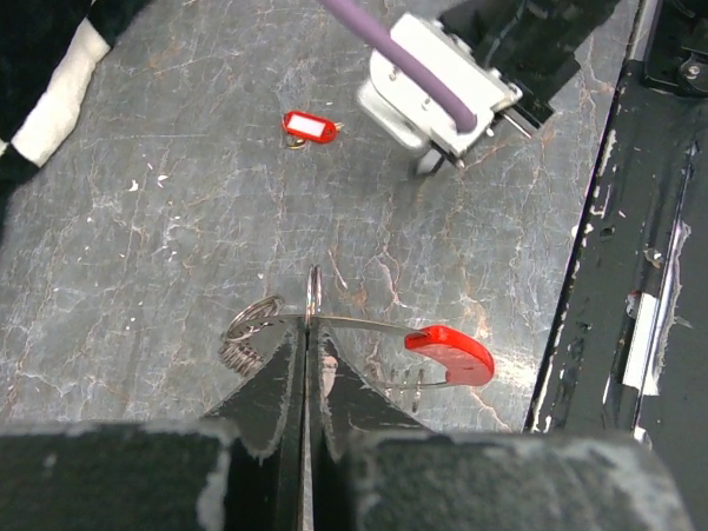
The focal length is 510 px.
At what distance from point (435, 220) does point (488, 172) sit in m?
0.062

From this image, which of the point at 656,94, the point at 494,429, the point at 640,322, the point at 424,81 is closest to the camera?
the point at 424,81

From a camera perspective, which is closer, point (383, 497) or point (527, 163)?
point (383, 497)

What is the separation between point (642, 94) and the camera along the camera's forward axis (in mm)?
442

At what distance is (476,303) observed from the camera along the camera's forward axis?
37.9 centimetres

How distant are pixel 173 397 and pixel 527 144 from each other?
340 mm

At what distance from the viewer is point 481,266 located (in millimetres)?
389

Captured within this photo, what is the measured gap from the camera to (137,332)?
374 millimetres

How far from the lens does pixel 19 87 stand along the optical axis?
379mm

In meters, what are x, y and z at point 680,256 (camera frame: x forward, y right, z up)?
(0.387, 0.236, 0.007)

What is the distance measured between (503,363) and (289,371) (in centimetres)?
29.0

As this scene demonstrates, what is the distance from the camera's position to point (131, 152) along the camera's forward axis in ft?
1.418

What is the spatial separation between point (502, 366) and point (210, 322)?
213 mm

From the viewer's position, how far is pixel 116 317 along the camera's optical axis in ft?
1.240

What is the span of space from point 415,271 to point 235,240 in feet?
0.469

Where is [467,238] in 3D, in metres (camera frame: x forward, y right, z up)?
(0.398, 0.086, 0.021)

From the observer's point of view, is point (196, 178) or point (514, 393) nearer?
point (514, 393)

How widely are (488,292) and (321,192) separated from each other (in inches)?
5.97

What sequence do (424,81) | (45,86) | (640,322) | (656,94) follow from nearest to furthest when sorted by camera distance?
1. (424,81)
2. (640,322)
3. (45,86)
4. (656,94)

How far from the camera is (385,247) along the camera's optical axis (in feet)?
1.299

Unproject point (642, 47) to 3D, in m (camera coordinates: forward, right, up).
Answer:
(0.460, 0.250, 0.190)

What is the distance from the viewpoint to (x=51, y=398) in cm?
35.6
